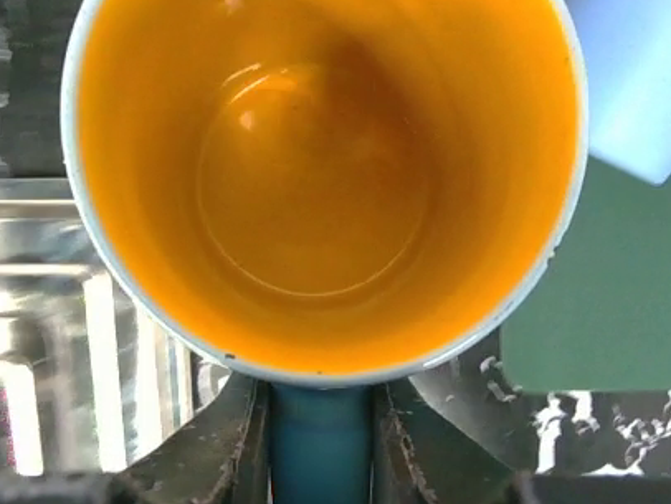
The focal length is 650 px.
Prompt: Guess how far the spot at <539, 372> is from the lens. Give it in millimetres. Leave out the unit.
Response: 288

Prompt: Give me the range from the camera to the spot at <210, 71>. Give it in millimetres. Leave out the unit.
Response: 133

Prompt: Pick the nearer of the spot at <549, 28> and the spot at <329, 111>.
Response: spot at <549, 28>

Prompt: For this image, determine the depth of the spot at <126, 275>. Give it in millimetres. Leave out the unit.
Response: 96

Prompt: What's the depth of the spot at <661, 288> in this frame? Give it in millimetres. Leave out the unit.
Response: 278

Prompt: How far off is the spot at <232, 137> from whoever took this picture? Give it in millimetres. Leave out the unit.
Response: 151

